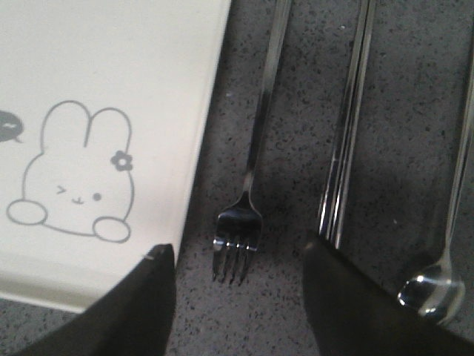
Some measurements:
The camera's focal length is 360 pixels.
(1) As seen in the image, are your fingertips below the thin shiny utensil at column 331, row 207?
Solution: Yes.
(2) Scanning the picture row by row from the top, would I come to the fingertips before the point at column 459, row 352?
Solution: Yes.
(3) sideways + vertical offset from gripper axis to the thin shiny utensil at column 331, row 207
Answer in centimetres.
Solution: In gripper coordinates, pointing the fingers straight at the thin shiny utensil at column 331, row 207 calls for a shift of 5.1 cm right and 2.2 cm down.
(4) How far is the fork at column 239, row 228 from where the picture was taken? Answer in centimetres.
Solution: Somewhere near 20.6 cm.
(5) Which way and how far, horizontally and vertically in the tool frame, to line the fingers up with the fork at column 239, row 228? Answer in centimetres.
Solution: Aligning the claw with the fork at column 239, row 228 in the tool frame takes 0.1 cm left and 3.2 cm down.
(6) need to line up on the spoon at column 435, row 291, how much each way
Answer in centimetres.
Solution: 11.2 cm right and 6.9 cm down in the gripper frame.
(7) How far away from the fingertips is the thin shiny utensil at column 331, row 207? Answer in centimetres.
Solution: roughly 10.5 cm
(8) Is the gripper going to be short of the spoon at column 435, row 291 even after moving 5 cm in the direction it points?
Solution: yes
